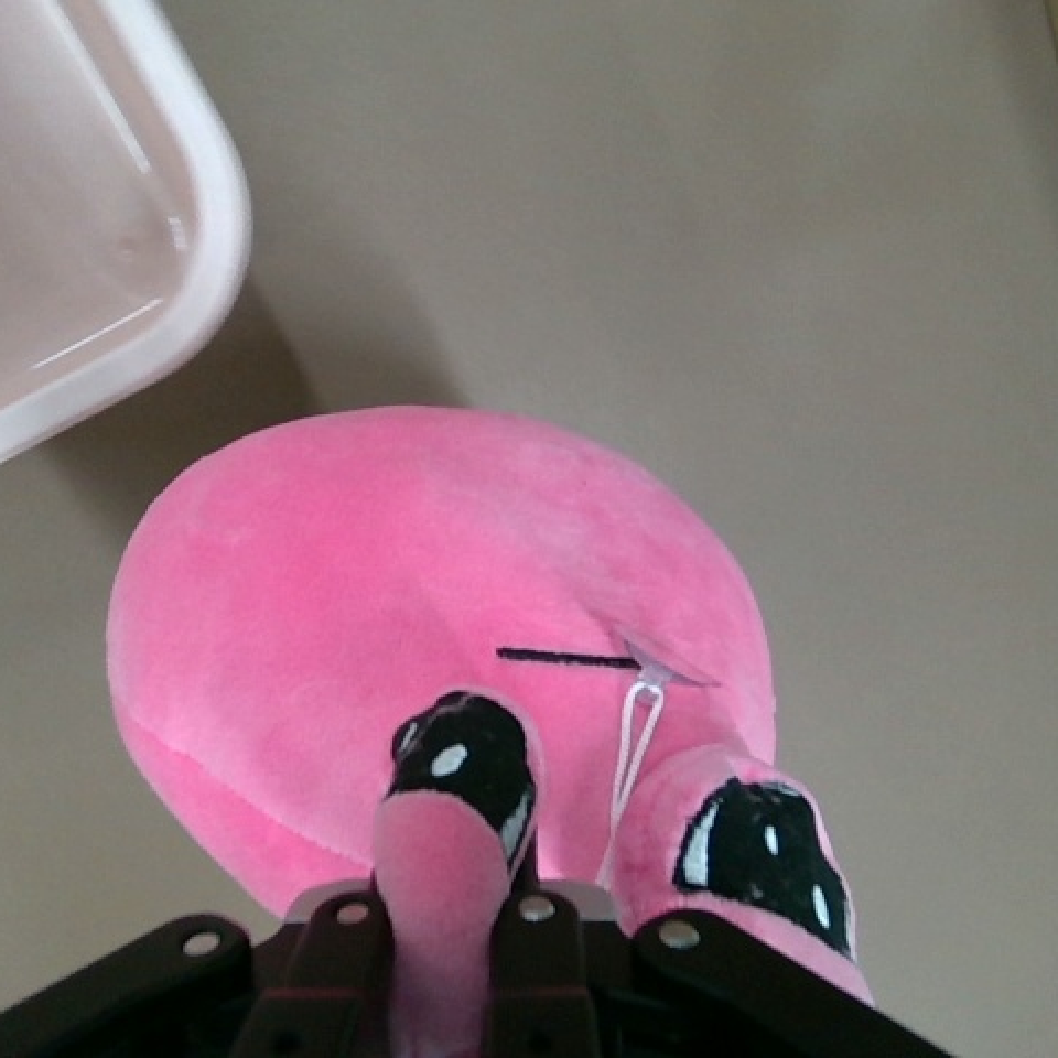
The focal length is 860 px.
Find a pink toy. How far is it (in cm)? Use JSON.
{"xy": [415, 638], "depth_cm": 18.3}
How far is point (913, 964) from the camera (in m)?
0.591
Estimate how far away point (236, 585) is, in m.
0.195
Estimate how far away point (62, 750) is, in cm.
42.8
